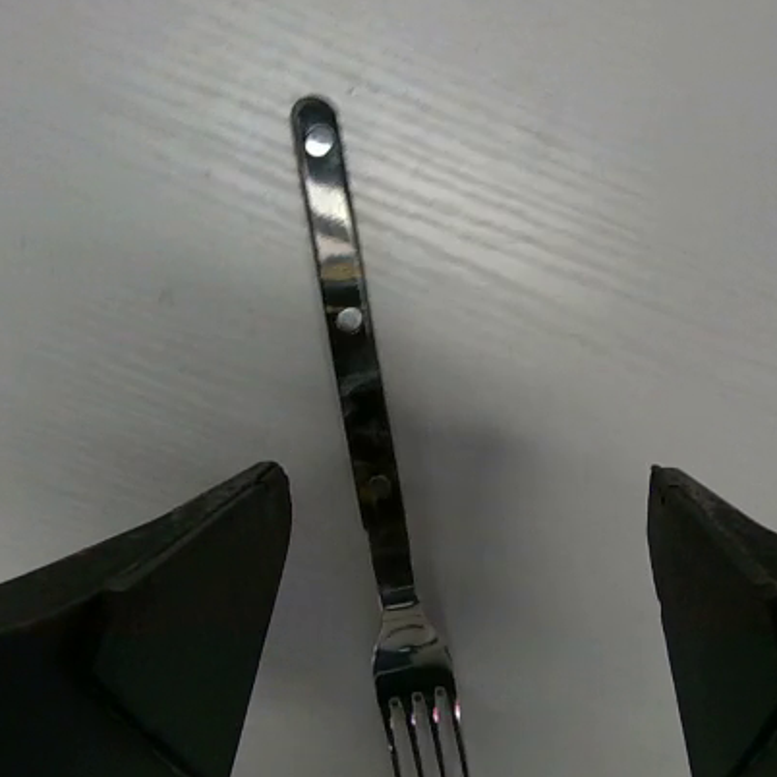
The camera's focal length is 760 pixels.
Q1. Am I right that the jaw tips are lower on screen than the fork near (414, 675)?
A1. No

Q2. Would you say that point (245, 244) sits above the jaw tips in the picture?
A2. Yes

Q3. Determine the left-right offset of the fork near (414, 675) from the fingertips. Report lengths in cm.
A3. Left: 1.8 centimetres

